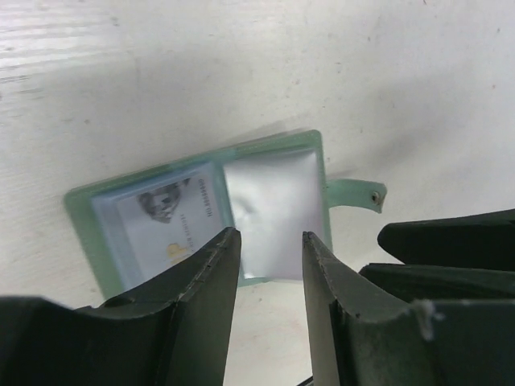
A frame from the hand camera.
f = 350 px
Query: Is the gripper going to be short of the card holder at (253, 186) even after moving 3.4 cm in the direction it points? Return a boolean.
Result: true
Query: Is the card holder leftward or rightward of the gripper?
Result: left
